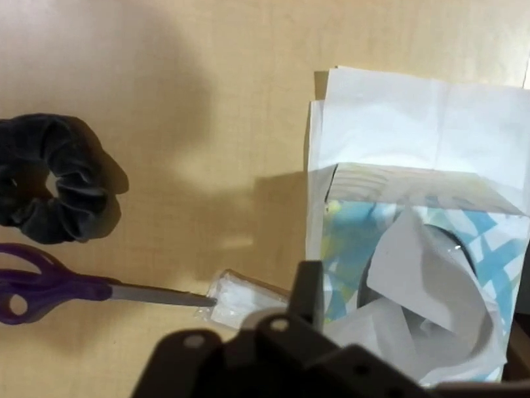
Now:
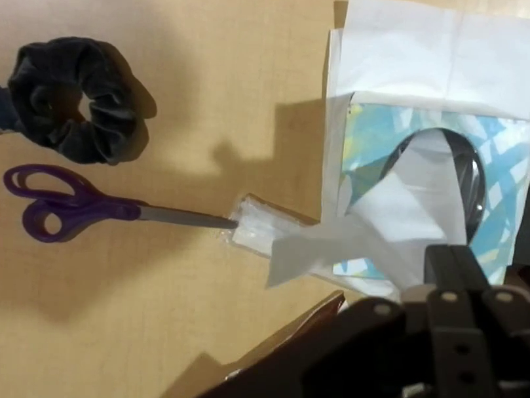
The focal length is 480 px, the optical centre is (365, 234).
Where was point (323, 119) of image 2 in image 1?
[305, 192]
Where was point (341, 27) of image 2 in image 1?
[322, 99]
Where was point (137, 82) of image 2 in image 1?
[107, 157]
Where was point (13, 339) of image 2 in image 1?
out of view
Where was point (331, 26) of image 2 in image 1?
[311, 97]
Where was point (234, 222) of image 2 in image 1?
[213, 300]
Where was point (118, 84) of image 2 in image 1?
[87, 162]
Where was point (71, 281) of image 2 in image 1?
[38, 362]
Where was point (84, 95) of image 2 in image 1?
[50, 172]
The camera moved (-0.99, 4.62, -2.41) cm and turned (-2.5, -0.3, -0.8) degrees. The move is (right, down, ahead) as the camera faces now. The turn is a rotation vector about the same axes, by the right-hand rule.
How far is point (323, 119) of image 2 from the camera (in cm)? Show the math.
In image 1: (305, 192)
Lens distortion: small
With the camera's turn undone = (305, 192) rotated by (2.5, 0.3, 0.8) degrees = (308, 170)
Disparity in y = 170 - 119 = 51 px
Pixels from centre = 170 - 234 = -64 px
Depth = (focal length * move down - pixels from centre * move ahead) / disparity = (480 * 4.62 - (-64) * (-2.41)) / 51 = (2217.6 - 154.24) / 51 = 2063.36 / 51 = 40.5 cm
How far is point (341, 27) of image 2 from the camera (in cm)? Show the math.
In image 1: (322, 99)
Lens distortion: small
With the camera's turn undone = (322, 99) rotated by (2.5, 0.3, 0.8) degrees = (326, 76)
Disparity in y = 76 - 27 = 49 px
Pixels from centre = 76 - 234 = -158 px
Depth = (focal length * move down - pixels from centre * move ahead) / disparity = (480 * 4.62 - (-158) * (-2.41)) / 49 = (2217.6 - 380.78) / 49 = 1836.82 / 49 = 37.5 cm
